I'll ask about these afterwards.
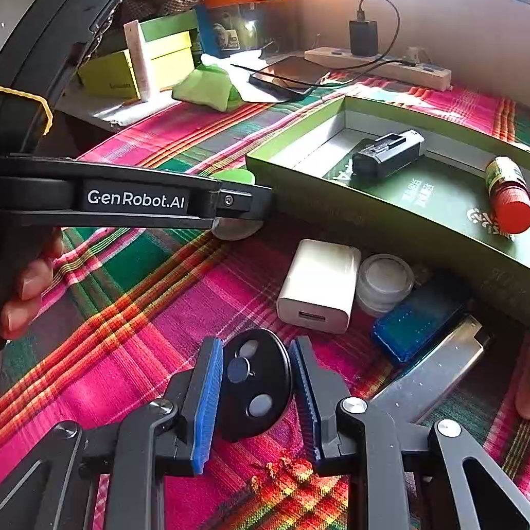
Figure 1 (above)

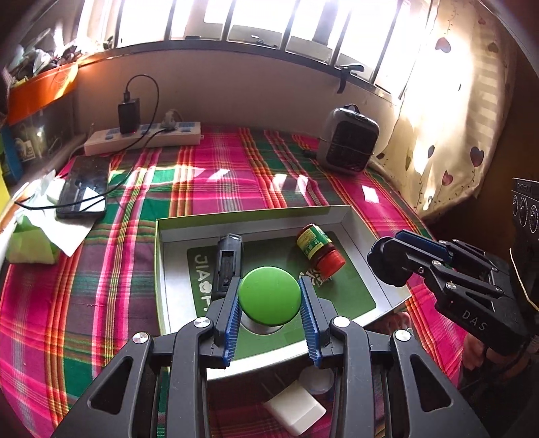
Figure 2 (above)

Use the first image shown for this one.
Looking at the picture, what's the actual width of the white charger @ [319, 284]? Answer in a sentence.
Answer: The estimated width of the white charger @ [319, 284] is 3.2 centimeters.
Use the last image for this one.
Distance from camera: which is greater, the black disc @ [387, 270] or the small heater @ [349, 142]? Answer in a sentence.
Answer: Of the black disc @ [387, 270] and the small heater @ [349, 142], the more remote from the camera is the small heater.
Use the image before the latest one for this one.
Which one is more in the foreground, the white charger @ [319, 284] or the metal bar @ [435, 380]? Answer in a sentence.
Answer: When the white charger @ [319, 284] and the metal bar @ [435, 380] are compared by distance to the camera, the closer is the metal bar.
